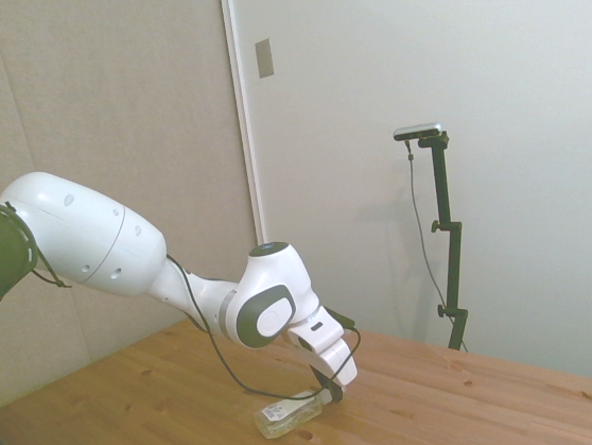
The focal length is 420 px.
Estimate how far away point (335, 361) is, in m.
0.68
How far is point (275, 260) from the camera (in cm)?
65.9
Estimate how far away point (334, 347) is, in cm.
68.7
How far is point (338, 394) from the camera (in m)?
0.80
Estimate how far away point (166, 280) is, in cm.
64.3
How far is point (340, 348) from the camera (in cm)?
68.7
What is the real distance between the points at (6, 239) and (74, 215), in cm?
8.1
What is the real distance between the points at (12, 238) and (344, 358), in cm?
49.5
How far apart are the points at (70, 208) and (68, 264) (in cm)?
6.3
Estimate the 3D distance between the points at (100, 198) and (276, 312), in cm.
29.5
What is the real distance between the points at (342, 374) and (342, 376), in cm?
0.4
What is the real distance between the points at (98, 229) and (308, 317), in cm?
36.6
